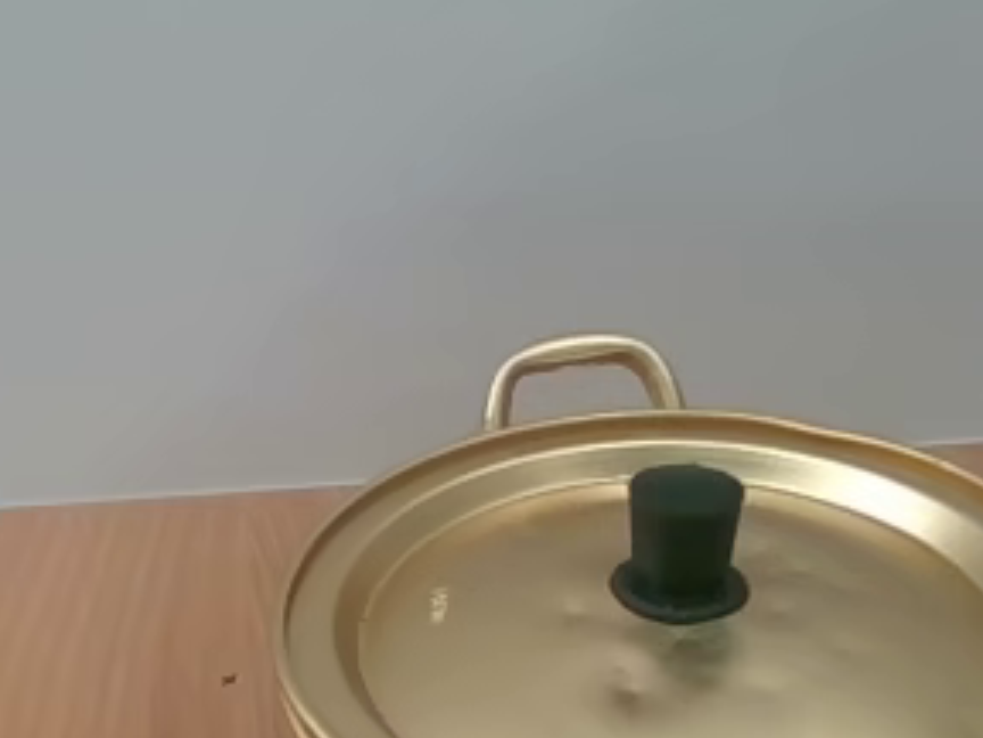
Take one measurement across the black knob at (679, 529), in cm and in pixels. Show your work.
Physical span ~ 3.1 cm
Opposite edges: (679, 466), (679, 623)
Span in pixels = 623 - 466 = 157 px
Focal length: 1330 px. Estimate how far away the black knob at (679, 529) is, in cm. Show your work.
Distance = focal length * physical span / span in pixels = 1330 * 3.1 / 157 = 26.3 cm
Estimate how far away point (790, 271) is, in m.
0.45
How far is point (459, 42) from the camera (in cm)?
40.6
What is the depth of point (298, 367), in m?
0.47
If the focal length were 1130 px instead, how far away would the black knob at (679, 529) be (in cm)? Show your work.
Distance = focal length * physical span / span in pixels = 1130 * 3.1 / 157 = 22.3 cm
